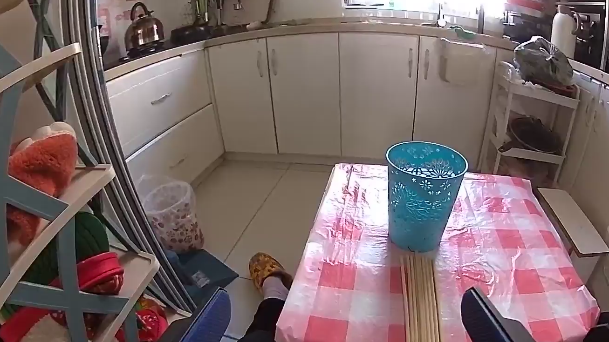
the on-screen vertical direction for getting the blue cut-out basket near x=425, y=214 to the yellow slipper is down
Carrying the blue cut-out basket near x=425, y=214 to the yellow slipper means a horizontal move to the left in the frame.
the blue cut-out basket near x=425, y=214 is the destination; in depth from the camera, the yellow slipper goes closer
